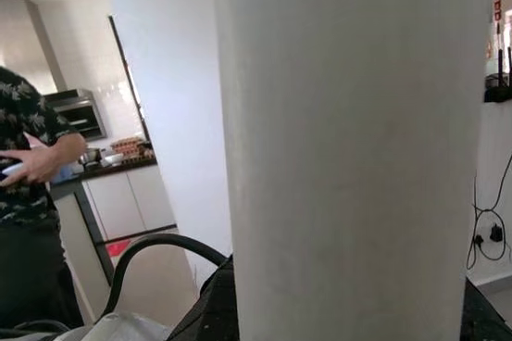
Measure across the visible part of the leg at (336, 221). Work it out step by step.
Physical size ≈ 3.7 cm
Opposite edges: (231, 221), (470, 221)
Apparent size = 470 - 231 = 239 px
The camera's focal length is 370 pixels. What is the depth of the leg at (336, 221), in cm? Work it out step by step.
Distance = focal length · physical size / apparent size = 370 · 3.7 / 239 = 5.7 cm
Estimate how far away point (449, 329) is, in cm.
5.8
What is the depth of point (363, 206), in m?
0.054
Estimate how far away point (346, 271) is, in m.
0.053
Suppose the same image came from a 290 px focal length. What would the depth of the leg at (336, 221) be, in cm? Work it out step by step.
Distance = focal length · physical size / apparent size = 290 · 3.7 / 239 = 4.5 cm
